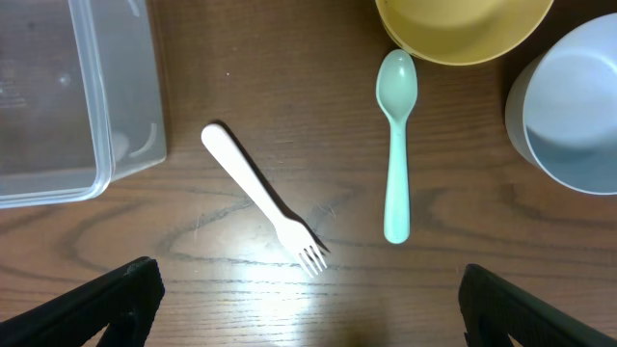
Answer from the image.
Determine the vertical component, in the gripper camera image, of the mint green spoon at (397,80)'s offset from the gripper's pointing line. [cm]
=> up: 3.4
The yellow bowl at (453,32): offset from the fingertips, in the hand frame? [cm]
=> right: 11.6; up: 7.0; forward: 20.0
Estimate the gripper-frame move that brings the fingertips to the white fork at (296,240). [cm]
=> left: 0.9; down: 10.1; forward: 15.8
